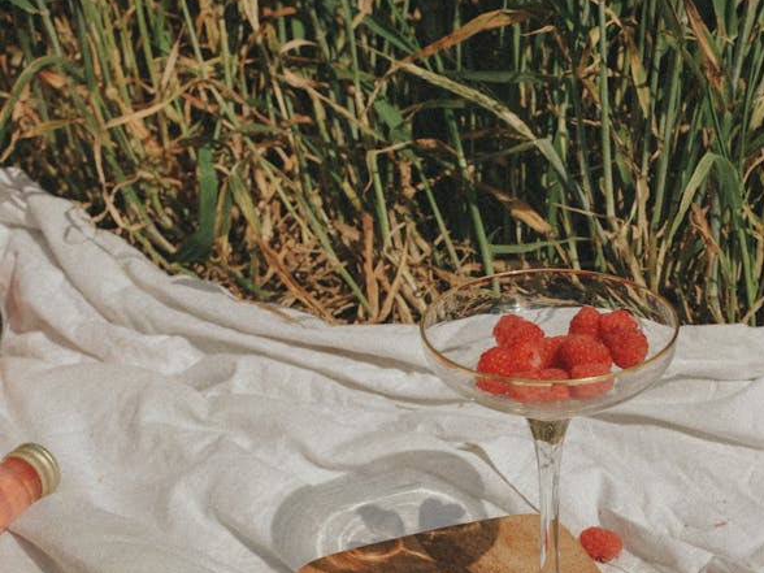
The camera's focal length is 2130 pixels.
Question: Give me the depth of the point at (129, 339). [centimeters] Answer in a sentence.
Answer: The depth is 99.9 cm.

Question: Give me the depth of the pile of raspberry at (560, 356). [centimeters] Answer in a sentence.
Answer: The depth is 77.7 cm.

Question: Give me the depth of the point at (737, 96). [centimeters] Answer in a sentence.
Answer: The depth is 92.2 cm.

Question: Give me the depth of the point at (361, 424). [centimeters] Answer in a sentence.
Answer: The depth is 96.4 cm.

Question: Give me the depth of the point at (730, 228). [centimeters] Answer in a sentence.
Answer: The depth is 95.9 cm.

